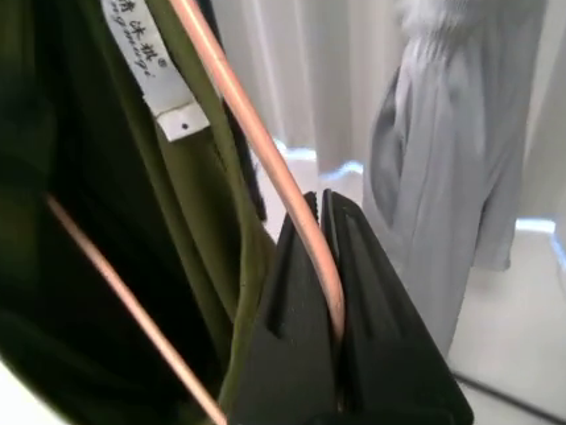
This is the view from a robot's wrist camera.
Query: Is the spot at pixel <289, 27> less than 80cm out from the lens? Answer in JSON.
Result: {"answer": false}
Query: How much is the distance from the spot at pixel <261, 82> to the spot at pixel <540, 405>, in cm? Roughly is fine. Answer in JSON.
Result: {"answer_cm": 133}
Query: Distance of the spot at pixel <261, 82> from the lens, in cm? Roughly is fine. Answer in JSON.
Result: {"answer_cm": 161}
